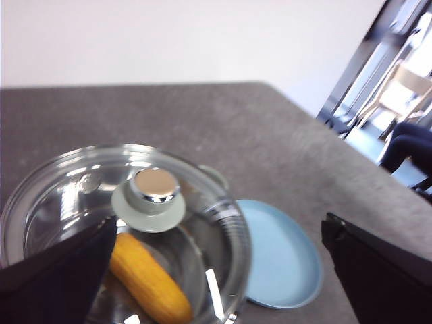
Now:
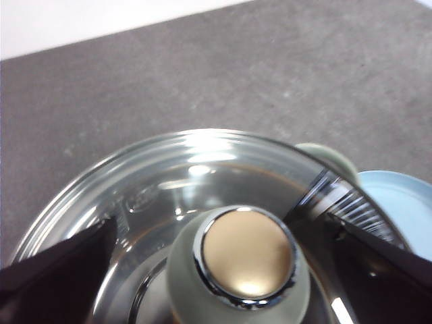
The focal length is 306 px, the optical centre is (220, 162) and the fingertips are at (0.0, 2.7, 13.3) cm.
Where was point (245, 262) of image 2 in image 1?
[155, 187]
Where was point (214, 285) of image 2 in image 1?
[140, 194]
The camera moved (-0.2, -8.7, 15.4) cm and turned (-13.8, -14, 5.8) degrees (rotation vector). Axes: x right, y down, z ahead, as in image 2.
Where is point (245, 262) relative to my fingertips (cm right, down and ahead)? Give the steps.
Match in image 1: (155, 187)
Lens distortion: small
With the camera's turn undone = (155, 187) rotated by (13.8, 14, -5.8) degrees = (230, 115)
Shift in y = 115 - 262 = -147 px
Pixels from centre = 115 - 162 = -47 px
Depth = (focal length × move down - pixels from centre × move ahead) / shift = (306 × (-8.7) - (-47) × 15.4) / (-147) = (-2662.2 - (-723.8)) / (-147) = -1938.4 / (-147) = 13.2 cm
Right of the camera = (x - centre x) × depth / focal length = (245 - 220) × 13.2 / 306 = 1.1 cm
Down from the camera = (y - centre y) × depth / focal length = (262 - 162) × 13.2 / 306 = 4.3 cm
From the fingertips = (right, down, depth) - fingertips = (1.1, 4.3, 13.2) - (0.0, 2.7, 13.3) = (1.1, 1.6, -0.1) cm
Between the fingers? maybe
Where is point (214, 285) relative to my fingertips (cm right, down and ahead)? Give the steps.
Match in image 1: (140, 194)
Lens distortion: small
With the camera's turn undone = (140, 194) rotated by (13.8, 14, -5.8) degrees = (216, 124)
Shift in y = 124 - 285 = -161 px
Pixels from centre = 124 - 162 = -38 px
Depth = (focal length × move down - pixels from centre × move ahead) / shift = (306 × (-8.7) - (-38) × 15.4) / (-161) = (-2662.2 - (-585.2)) / (-161) = -2077 / (-161) = 12.9 cm
Right of the camera = (x - centre x) × depth / focal length = (214 - 220) × 12.9 / 306 = -0.3 cm
Down from the camera = (y - centre y) × depth / focal length = (285 - 162) × 12.9 / 306 = 5.2 cm
From the fingertips = (right, down, depth) - fingertips = (-0.3, 5.2, 12.9) - (0.0, 2.7, 13.3) = (-0.3, 2.5, -0.4) cm
Between the fingers? no
